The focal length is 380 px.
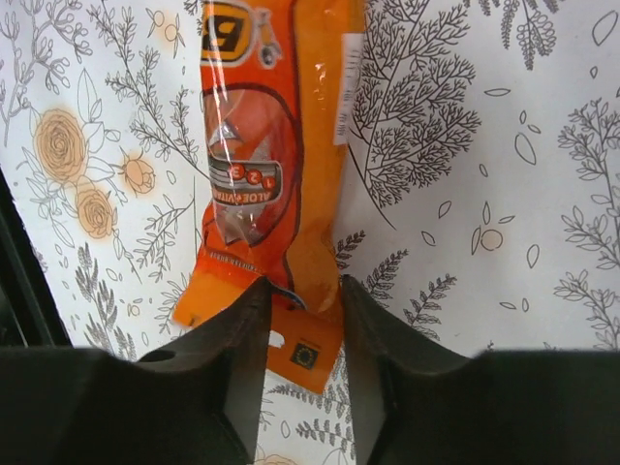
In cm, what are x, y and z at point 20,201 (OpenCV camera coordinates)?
(-17.4, -2.1, 22.6)

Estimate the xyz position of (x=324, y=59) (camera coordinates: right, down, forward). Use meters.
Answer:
(0.004, -0.051, 0.109)

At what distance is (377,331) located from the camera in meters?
0.091

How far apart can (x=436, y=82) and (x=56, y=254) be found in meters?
0.223

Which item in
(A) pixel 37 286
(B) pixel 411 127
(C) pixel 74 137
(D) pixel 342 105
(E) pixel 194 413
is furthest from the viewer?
(A) pixel 37 286

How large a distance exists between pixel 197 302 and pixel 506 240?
0.379 ft

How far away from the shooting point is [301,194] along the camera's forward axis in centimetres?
12.2

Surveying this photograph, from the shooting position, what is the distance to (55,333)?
0.247 meters

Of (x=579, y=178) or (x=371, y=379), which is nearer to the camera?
(x=371, y=379)

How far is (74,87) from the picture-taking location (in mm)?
193

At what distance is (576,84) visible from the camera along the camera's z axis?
116mm

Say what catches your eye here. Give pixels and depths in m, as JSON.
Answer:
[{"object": "bag", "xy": [262, 145], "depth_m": 0.113}]

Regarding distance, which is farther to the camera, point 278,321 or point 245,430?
point 278,321

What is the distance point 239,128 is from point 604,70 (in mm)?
110

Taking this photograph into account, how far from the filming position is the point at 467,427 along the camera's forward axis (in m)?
0.042

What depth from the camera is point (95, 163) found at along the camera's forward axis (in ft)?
0.647

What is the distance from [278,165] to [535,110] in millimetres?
85

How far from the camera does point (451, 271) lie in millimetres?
141
